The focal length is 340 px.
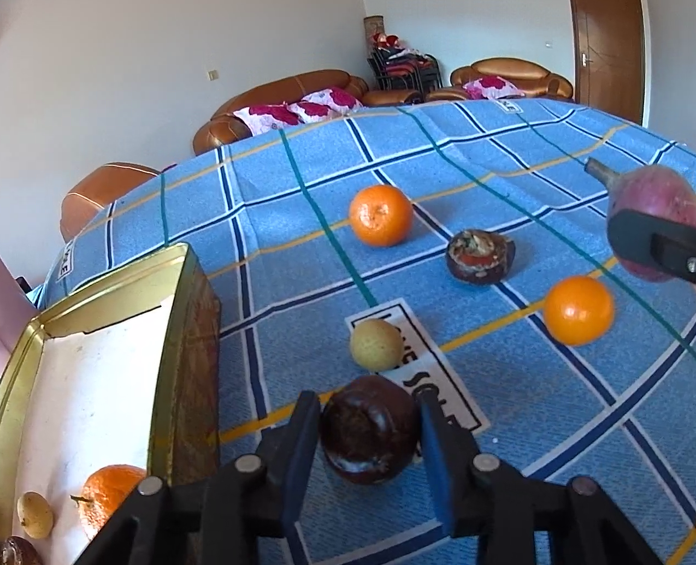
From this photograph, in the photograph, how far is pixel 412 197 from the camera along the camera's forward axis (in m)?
0.299

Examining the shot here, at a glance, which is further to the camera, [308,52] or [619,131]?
[308,52]

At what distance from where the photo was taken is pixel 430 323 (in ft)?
0.587

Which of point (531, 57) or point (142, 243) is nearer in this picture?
point (142, 243)

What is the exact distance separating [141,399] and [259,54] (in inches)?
129.46

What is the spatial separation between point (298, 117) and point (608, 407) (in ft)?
8.445

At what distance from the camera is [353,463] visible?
10.0cm

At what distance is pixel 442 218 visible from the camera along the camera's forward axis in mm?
263

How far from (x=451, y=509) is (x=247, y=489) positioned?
0.157 ft

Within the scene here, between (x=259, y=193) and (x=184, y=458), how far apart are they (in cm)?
27.7

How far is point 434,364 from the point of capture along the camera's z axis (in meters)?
0.157

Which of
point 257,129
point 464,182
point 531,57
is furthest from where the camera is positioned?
point 531,57

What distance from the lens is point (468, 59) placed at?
3167 millimetres

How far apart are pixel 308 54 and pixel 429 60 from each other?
1424 millimetres

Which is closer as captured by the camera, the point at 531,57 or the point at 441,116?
the point at 441,116

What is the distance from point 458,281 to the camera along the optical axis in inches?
7.93

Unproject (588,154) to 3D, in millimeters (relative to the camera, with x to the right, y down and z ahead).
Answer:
(295, -171, 316)

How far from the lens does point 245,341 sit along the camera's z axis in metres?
0.199

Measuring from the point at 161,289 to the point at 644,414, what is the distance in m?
0.314

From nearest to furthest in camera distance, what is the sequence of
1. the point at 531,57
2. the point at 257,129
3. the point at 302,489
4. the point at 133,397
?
the point at 302,489, the point at 133,397, the point at 257,129, the point at 531,57

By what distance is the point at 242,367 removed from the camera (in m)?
0.182

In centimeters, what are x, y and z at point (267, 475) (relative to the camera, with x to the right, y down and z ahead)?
(-2.1, 4.7, 7.1)

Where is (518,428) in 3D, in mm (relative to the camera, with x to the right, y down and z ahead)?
(73, 62, 120)
